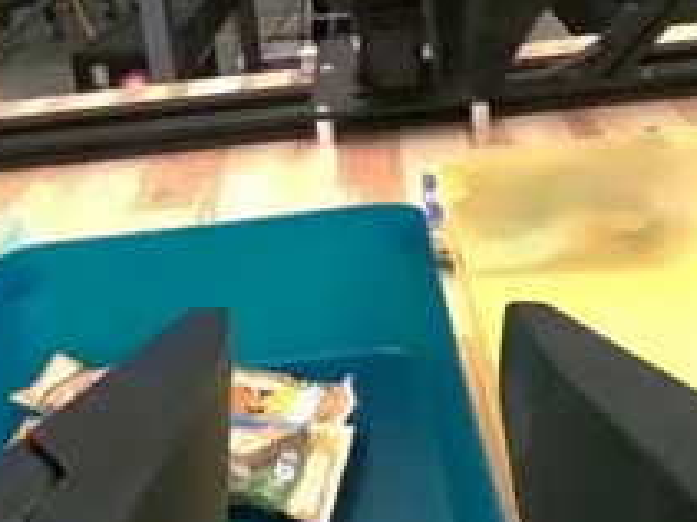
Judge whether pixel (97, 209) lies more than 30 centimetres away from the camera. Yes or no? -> Yes
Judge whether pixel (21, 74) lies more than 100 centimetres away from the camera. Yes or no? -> Yes
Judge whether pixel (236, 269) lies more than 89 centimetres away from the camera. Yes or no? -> No
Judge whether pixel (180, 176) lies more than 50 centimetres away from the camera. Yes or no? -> Yes
